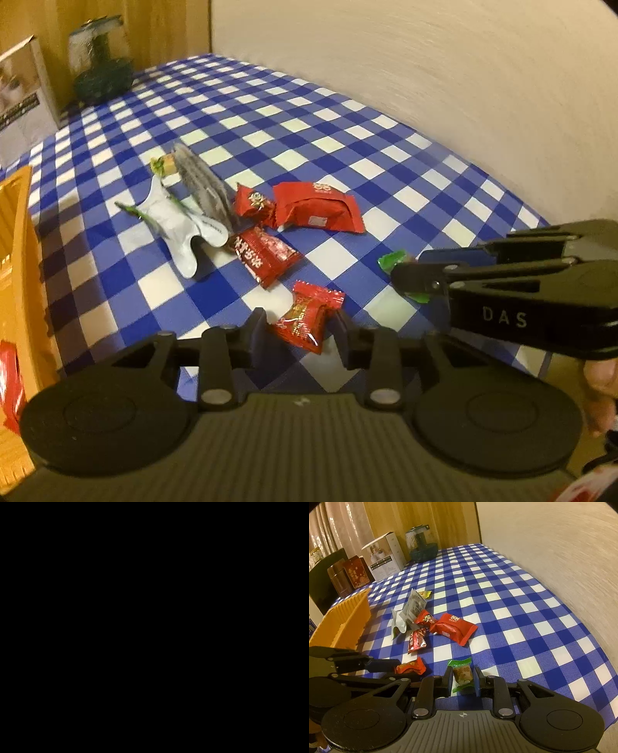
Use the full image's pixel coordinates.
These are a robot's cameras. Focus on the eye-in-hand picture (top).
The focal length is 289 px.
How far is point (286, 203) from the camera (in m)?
0.215
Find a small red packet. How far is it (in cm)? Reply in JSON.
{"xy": [253, 200], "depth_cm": 20.7}
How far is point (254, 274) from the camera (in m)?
0.183
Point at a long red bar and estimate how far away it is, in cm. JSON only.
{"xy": [262, 255], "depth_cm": 18.7}
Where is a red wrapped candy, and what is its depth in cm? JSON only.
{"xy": [309, 314], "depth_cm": 15.4}
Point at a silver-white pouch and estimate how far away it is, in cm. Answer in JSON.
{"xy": [174, 224], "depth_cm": 18.7}
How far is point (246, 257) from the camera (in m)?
0.188
